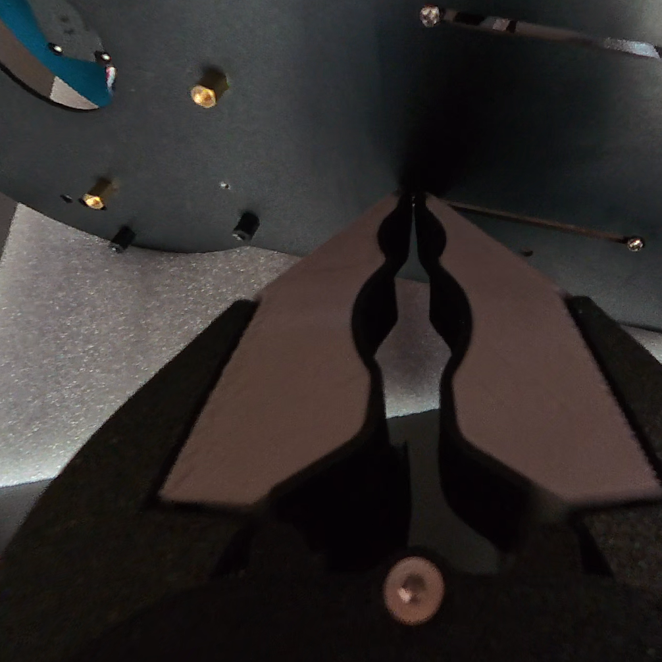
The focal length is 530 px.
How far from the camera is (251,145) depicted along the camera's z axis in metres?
0.15

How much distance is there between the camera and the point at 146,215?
198 millimetres

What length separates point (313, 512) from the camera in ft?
0.24

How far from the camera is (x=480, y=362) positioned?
8.1 centimetres

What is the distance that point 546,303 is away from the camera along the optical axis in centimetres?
8.9

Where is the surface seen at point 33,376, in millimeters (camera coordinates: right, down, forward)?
(-95, 12, 200)

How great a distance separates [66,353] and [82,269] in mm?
33

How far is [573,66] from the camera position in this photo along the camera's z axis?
0.334 feet

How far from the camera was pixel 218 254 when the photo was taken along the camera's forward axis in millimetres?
205

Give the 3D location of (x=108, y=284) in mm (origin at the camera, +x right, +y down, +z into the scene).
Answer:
(-78, -19, 209)

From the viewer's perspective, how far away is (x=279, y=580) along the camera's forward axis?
0.192 ft

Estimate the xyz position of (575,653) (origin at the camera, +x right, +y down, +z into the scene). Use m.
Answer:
(0.022, 0.028, 0.049)

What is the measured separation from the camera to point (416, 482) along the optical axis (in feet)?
0.55
